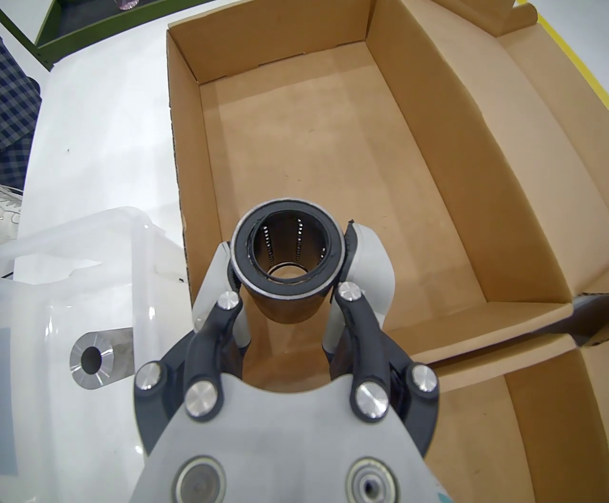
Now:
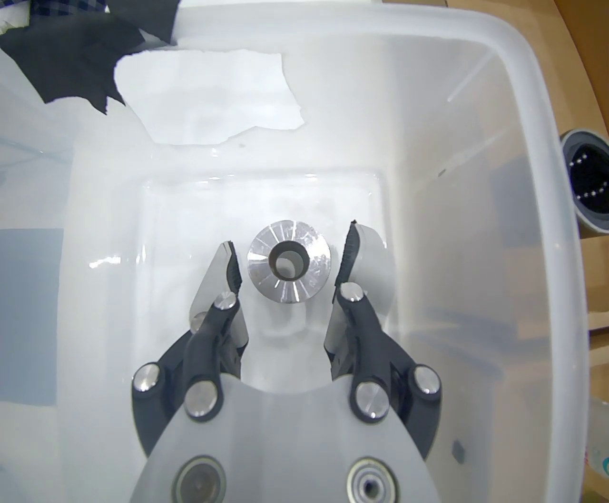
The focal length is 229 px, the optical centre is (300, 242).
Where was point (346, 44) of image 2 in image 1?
[58, 241]
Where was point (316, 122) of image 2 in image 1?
[105, 258]
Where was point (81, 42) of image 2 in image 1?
out of view
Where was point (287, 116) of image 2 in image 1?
[83, 262]
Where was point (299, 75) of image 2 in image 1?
[58, 252]
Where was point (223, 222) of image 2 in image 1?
[97, 323]
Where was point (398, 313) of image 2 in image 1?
hidden
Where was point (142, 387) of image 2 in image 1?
on the gripper
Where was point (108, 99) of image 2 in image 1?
out of view
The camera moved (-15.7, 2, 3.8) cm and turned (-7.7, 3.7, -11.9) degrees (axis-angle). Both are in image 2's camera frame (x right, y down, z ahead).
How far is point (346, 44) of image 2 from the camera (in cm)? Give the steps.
In image 1: (58, 241)
Lens distortion: too large to triangulate
Depth by eye ≈ 7.2 cm
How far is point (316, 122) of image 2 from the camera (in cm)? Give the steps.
In image 1: (105, 258)
Lens distortion: too large to triangulate
Depth by eye ≈ 11.2 cm
